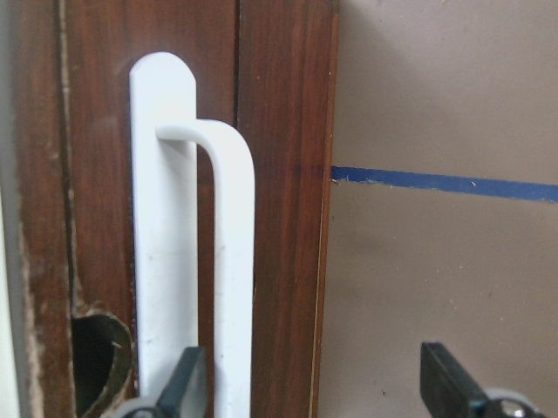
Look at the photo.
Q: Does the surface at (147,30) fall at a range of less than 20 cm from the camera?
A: Yes.
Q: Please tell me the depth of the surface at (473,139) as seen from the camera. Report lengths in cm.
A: 23.8 cm, roughly.
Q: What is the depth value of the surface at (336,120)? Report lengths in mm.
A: The surface at (336,120) sits about 280 mm away.
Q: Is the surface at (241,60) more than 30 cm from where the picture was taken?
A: No.
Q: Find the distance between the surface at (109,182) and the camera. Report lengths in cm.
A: It's roughly 12.5 cm from the lens.
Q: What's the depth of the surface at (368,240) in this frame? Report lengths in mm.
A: It's about 279 mm away.
